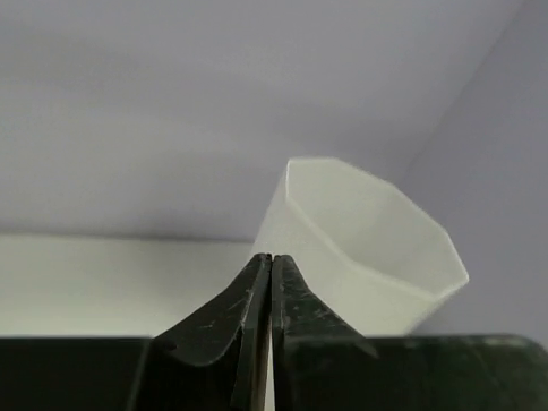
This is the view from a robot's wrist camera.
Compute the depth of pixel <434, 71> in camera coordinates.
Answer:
75.2cm
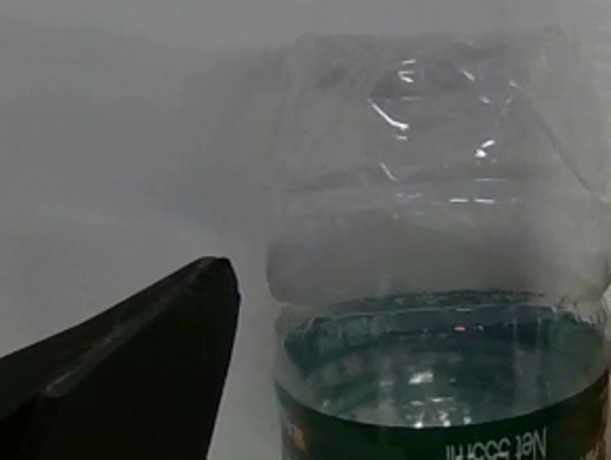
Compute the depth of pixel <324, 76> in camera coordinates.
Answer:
18.0cm
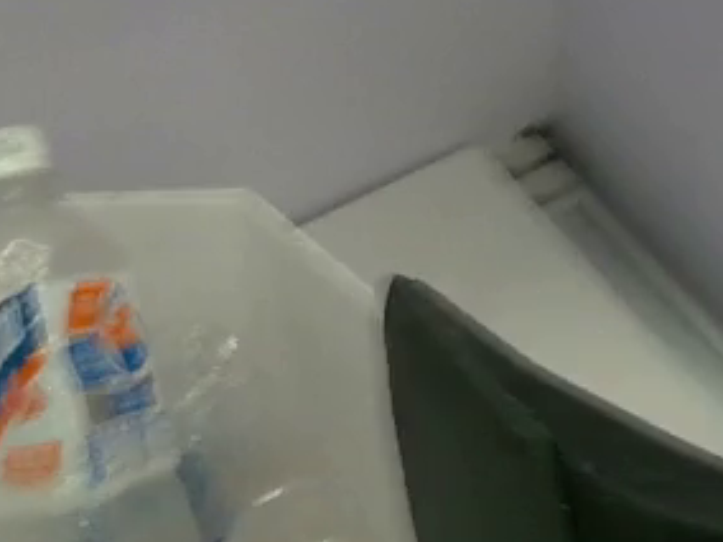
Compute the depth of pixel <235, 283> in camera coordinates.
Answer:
37.6cm
